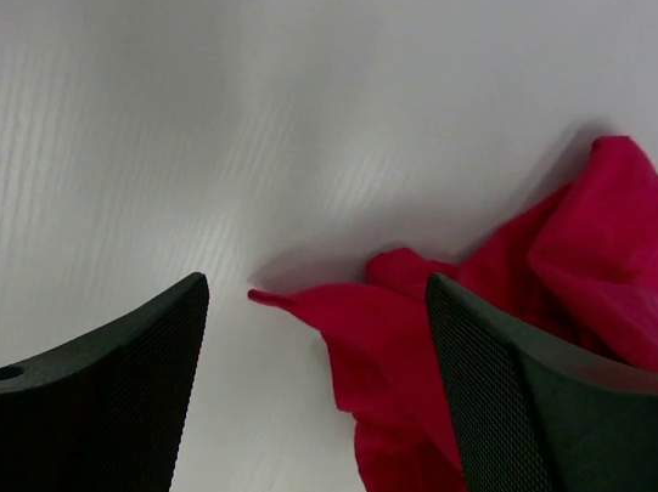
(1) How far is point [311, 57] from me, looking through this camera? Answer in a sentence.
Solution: Relative to the camera, point [311, 57] sits at a depth of 9.3 inches.
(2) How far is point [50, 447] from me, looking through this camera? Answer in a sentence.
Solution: Relative to the camera, point [50, 447] sits at a depth of 2.6 inches.
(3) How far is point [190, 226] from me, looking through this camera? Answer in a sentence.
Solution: Relative to the camera, point [190, 226] sits at a depth of 10.0 inches.
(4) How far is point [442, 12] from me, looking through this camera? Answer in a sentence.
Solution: Relative to the camera, point [442, 12] sits at a depth of 9.5 inches.
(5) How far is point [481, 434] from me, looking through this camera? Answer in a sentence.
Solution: Relative to the camera, point [481, 434] sits at a depth of 4.2 inches.
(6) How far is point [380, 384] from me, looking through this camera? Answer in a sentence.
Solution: Relative to the camera, point [380, 384] sits at a depth of 11.1 inches.
